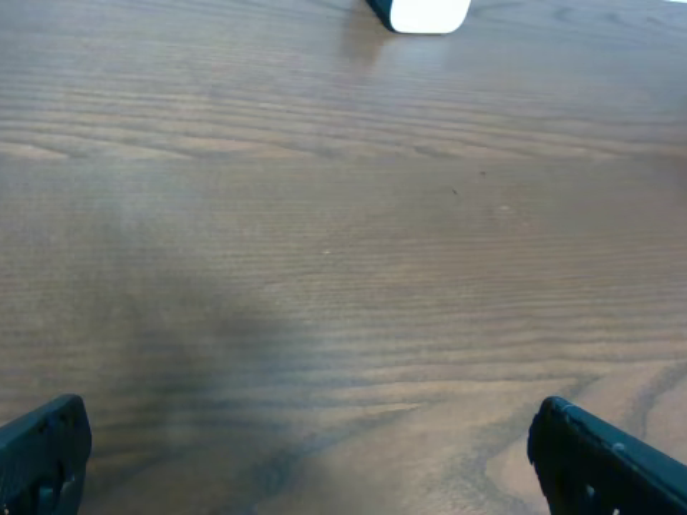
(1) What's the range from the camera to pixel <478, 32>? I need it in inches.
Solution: 19.7 in
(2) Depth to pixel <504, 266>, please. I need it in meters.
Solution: 0.299 m
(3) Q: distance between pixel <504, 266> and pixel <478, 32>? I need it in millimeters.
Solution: 319 mm
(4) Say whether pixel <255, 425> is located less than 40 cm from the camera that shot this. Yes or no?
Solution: yes
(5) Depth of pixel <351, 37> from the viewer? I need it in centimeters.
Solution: 42.9 cm
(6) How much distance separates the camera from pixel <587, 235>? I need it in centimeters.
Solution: 33.9 cm
